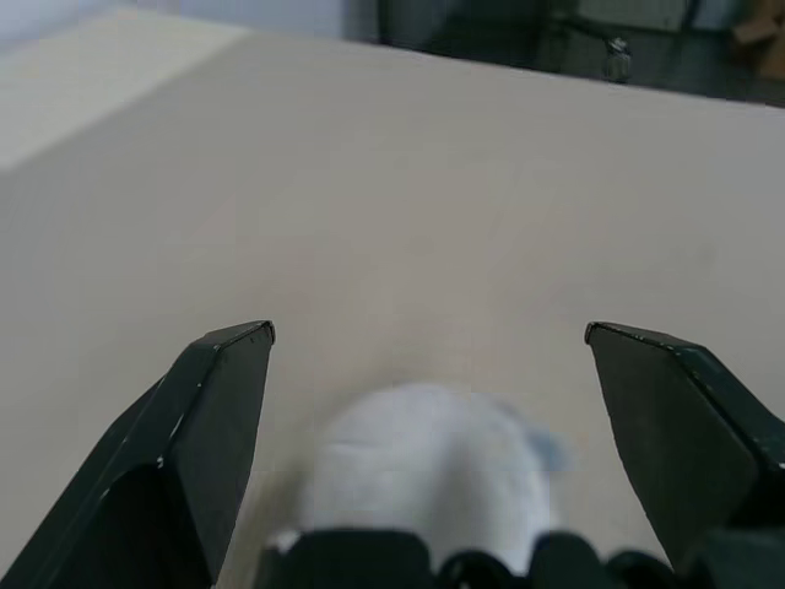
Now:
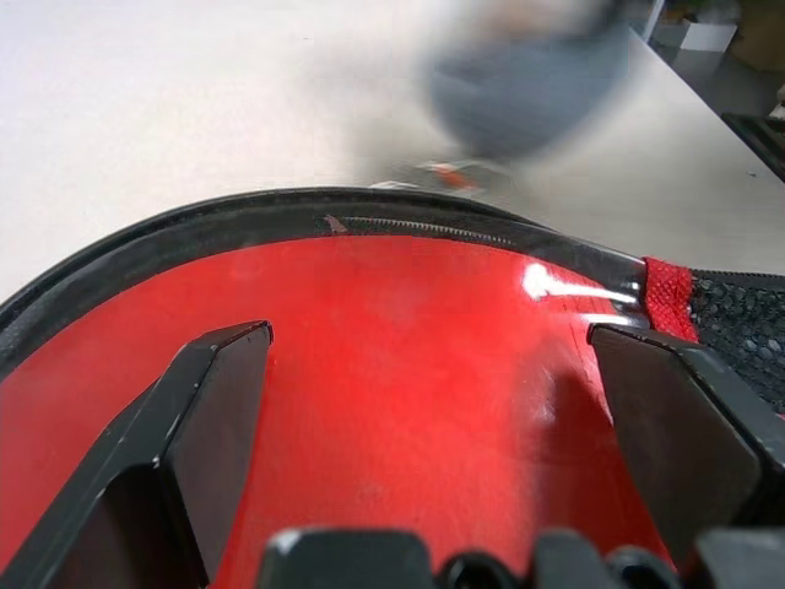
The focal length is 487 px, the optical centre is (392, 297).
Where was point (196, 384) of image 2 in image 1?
on the gripper
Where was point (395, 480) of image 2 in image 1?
out of view
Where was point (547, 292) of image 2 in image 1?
out of view
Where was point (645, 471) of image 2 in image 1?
on the gripper
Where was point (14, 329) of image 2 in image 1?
out of view
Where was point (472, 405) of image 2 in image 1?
out of view
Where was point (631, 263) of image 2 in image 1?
out of view
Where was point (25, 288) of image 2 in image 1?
out of view
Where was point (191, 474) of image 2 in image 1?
on the gripper
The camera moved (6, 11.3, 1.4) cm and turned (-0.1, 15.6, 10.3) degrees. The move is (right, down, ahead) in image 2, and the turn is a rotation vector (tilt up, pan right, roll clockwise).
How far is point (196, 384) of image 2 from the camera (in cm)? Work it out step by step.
Same point in image 1: it moves with the camera, so can't triangulate
Depth by eye ≈ 6.8 cm
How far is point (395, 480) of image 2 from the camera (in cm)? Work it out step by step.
Same point in image 1: out of view, so can't triangulate
Depth by eye ≈ 9.3 cm
